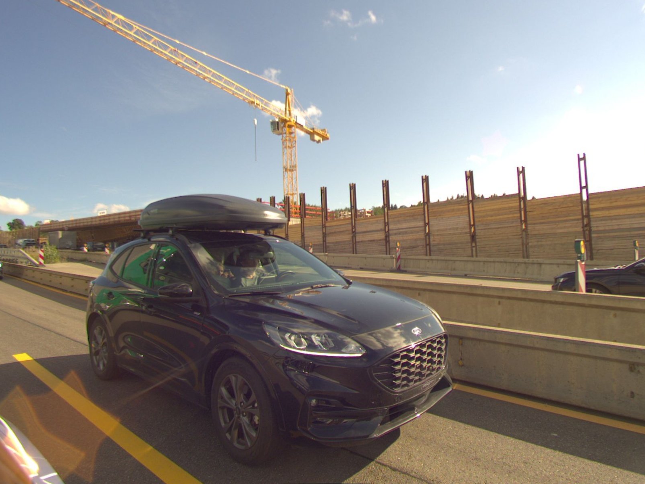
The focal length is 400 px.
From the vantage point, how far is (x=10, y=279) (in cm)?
2010

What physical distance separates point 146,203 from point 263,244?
145cm

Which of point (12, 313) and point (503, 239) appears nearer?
point (12, 313)

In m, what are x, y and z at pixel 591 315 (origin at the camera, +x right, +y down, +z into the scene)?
(3.44, 0.91, 5.03)

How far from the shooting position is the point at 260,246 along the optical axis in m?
4.87

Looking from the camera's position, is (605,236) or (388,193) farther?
(388,193)

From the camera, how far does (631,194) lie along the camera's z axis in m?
19.4

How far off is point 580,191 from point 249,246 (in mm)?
21741

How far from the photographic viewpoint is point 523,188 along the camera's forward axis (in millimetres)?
22790

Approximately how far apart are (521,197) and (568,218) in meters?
2.70

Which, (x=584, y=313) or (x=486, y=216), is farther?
(x=486, y=216)

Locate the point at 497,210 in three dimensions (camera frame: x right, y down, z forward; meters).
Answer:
(10.49, -1.81, 23.77)

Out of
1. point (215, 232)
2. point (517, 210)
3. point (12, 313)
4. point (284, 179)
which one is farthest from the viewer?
point (284, 179)

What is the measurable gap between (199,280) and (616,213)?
2215 centimetres

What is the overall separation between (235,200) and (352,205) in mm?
21030

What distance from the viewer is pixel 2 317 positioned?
361 inches

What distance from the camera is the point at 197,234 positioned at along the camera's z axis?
4.54 m

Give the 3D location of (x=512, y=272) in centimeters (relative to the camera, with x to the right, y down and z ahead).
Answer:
(757, 118, 1578)

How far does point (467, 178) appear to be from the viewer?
2514 centimetres

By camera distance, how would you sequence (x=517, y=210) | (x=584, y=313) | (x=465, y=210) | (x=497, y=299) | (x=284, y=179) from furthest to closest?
(x=284, y=179), (x=465, y=210), (x=517, y=210), (x=497, y=299), (x=584, y=313)

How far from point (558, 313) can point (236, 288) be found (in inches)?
169

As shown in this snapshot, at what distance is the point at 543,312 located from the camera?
550 cm

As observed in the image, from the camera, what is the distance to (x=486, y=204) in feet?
79.3
